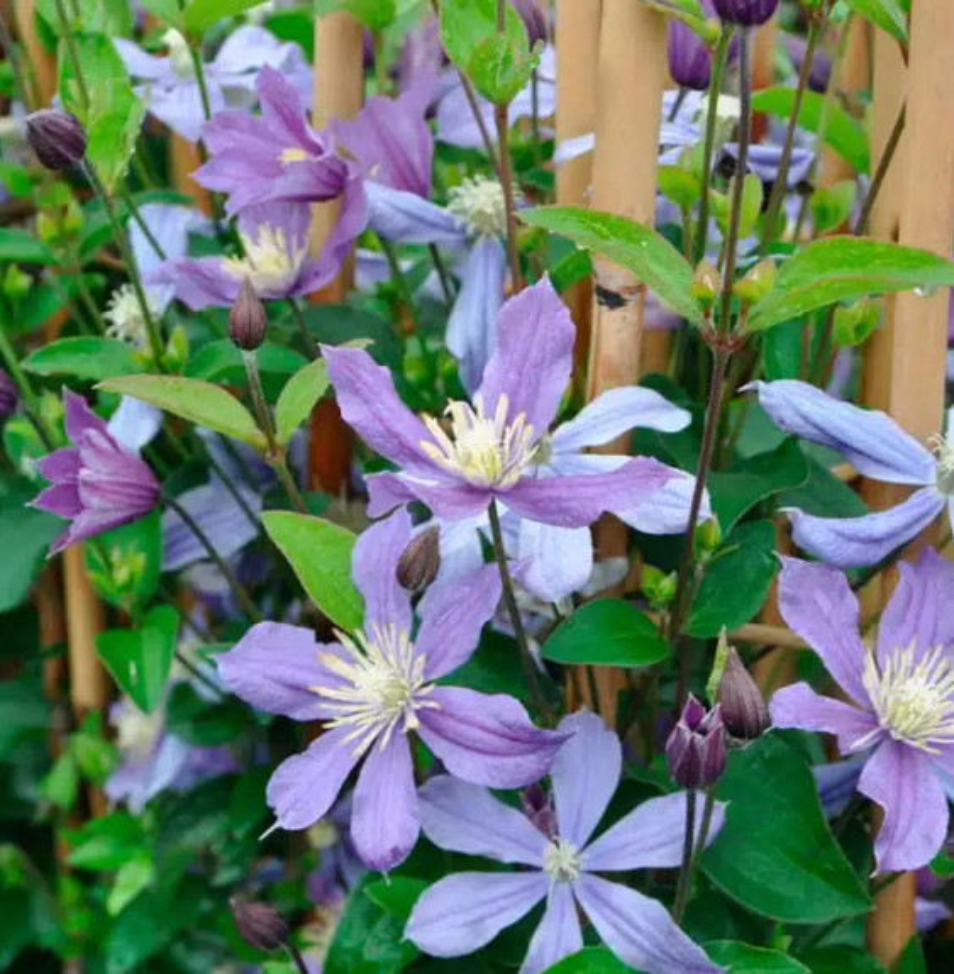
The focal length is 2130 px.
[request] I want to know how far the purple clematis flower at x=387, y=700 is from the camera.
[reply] 56.4 centimetres.
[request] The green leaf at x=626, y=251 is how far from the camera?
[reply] 50.1 centimetres.
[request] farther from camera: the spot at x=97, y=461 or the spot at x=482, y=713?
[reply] The spot at x=97, y=461.
